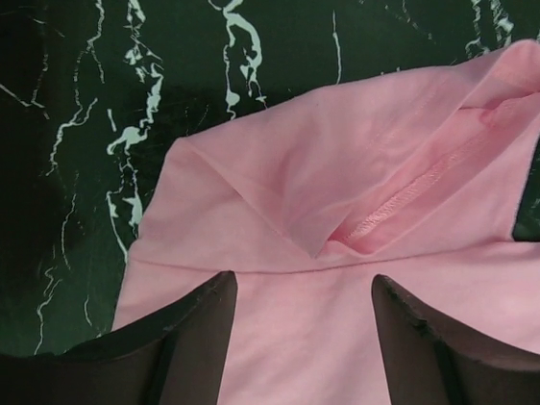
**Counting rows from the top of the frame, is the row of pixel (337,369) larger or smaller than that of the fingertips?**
larger

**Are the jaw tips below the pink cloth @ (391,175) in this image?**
yes

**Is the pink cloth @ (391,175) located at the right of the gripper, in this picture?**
yes

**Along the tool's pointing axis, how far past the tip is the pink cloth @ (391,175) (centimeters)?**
7.1 centimetres

